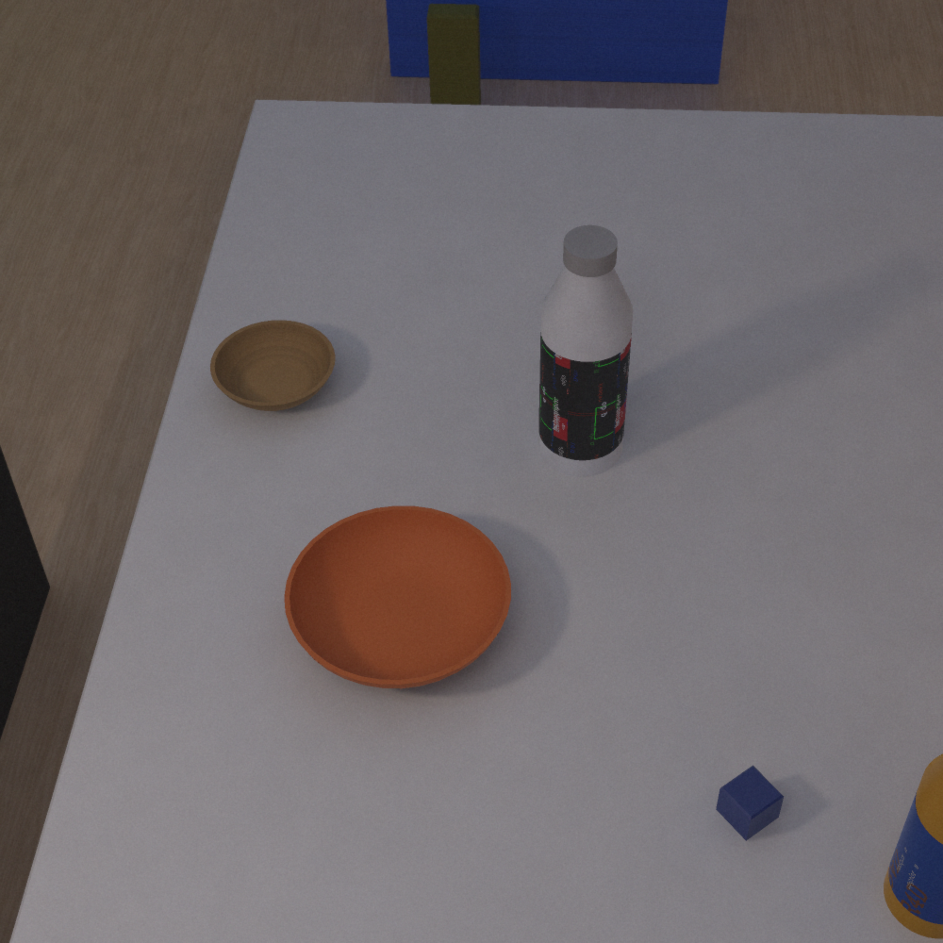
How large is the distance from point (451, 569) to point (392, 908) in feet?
0.693

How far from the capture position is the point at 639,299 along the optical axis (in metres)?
1.069

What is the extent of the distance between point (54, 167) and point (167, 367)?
50.2 centimetres

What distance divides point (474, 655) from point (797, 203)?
1.626 feet

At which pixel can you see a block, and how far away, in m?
[749, 802], 0.772 m

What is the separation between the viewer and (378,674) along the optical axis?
848mm

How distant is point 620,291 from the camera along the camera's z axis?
87.2 cm

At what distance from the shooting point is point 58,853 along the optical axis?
2.575 ft

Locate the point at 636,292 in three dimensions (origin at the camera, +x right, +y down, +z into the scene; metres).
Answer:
(0.115, -0.125, 1.074)

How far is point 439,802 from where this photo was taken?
0.801m

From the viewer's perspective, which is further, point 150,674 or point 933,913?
point 150,674

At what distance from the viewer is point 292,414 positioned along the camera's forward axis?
3.276ft

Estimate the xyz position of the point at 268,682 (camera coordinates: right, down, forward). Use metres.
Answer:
(-0.113, 0.118, 0.855)

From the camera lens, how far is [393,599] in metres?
0.888

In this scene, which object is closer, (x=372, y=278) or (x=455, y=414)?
(x=455, y=414)

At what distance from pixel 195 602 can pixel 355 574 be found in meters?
0.094

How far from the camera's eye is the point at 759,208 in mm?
1136

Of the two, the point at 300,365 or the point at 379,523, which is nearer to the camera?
the point at 379,523

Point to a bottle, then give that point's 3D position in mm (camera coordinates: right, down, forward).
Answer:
(585, 357), at (65, -65, 882)
